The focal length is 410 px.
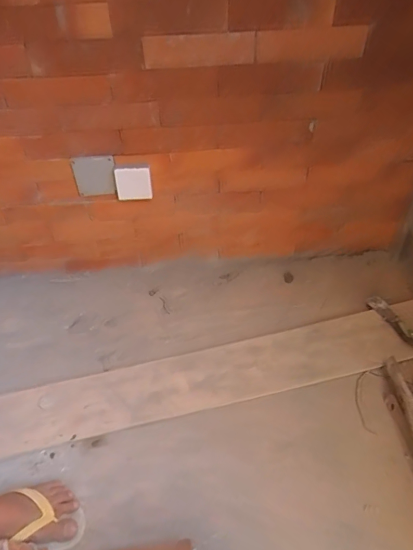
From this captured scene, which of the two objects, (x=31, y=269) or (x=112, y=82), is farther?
(x=31, y=269)

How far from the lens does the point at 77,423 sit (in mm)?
858

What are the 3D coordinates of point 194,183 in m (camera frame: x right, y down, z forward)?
(-0.029, -0.229, 1.014)

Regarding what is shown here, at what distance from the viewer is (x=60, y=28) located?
2.574 feet

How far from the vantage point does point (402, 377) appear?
87.5cm

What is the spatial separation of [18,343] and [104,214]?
388 millimetres

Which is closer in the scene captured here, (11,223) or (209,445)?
(209,445)

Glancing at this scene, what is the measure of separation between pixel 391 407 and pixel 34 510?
28.47 inches

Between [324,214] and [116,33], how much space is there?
2.186 feet

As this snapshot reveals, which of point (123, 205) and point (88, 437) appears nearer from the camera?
point (88, 437)

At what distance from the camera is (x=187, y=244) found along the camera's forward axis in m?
1.141

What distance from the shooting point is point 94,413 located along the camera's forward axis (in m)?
0.876

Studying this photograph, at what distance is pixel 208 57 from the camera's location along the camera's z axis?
0.831 meters

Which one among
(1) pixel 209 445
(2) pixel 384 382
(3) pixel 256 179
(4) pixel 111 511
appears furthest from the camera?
(3) pixel 256 179

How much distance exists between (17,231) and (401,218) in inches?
40.06

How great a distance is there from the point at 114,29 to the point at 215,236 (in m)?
0.543

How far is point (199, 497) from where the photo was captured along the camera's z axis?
757mm

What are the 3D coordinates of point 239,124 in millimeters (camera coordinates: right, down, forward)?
(74, -342, 923)

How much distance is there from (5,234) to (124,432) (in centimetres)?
62.7

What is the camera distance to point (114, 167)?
984 mm

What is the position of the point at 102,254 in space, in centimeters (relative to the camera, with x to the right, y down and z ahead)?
(-29.8, -5.9, 116.3)

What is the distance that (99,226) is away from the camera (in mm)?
1104

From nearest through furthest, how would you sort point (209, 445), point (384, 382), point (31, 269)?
point (209, 445) → point (384, 382) → point (31, 269)
